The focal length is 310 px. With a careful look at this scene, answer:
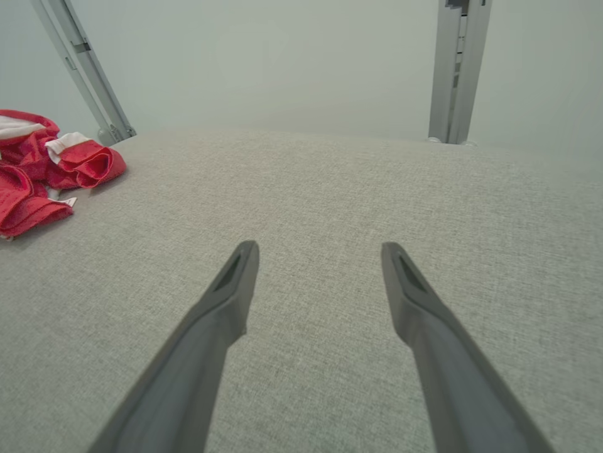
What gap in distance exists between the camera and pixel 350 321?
0.588 ft

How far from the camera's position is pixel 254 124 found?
31.72 inches

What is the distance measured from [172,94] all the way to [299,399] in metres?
0.928

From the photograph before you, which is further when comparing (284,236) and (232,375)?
(284,236)

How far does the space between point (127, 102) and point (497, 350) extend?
1151 millimetres

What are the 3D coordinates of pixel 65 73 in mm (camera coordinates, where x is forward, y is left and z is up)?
(883, 683, 442)

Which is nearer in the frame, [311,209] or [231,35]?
[311,209]

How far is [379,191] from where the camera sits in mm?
273

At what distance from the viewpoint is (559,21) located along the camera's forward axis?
427 millimetres

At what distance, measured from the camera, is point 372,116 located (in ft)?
2.130

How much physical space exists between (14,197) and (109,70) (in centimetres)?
82.6

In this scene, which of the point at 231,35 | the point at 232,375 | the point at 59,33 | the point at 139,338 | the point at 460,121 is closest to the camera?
the point at 232,375

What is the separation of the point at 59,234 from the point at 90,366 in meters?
0.183

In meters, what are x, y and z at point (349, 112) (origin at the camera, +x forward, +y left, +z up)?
(0.667, -0.104, 0.246)

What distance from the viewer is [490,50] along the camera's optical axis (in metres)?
0.489

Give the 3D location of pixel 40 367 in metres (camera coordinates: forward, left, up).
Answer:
(0.204, 0.173, -0.093)

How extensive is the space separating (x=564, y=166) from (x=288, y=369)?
30.4 centimetres

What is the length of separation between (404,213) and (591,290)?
0.399ft

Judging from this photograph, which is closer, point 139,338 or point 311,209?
point 139,338

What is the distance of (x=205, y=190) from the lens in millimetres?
326

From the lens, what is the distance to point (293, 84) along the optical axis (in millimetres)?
689

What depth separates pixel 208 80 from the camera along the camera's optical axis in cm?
78.6

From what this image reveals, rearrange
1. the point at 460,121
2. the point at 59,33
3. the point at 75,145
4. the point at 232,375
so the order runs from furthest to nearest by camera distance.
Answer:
the point at 59,33 → the point at 460,121 → the point at 75,145 → the point at 232,375
